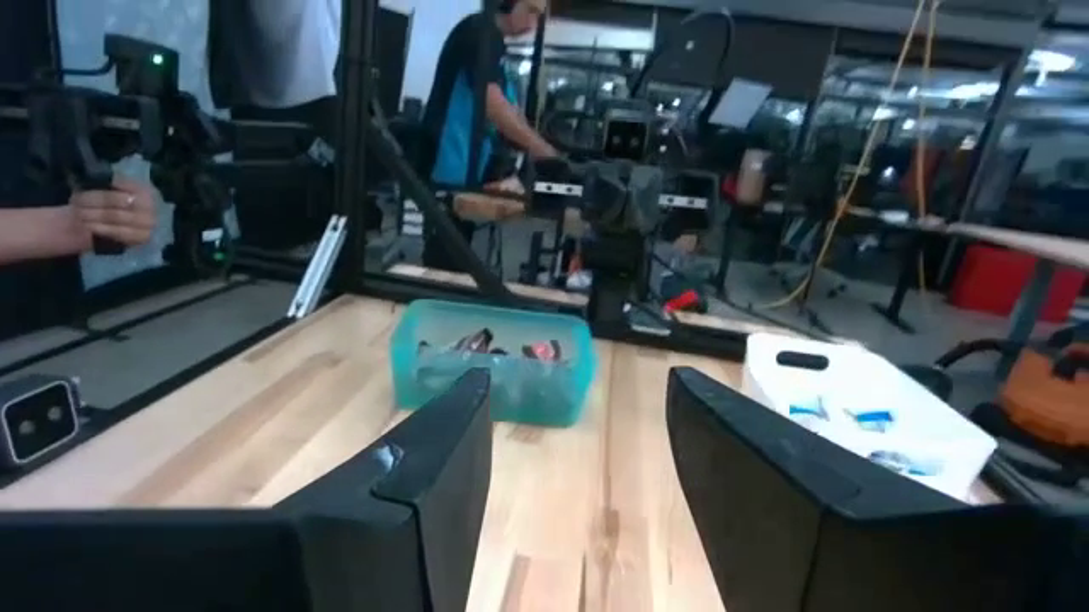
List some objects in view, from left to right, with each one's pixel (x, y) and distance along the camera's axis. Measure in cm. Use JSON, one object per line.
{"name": "teal plastic bin", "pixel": [528, 391], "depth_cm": 48.2}
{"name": "white plastic bin", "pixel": [855, 398], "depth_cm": 56.9}
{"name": "blue and white packet", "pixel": [870, 420], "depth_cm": 53.2}
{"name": "red box", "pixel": [989, 279], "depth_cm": 414.8}
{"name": "orange backpack", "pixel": [1045, 393], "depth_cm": 249.7}

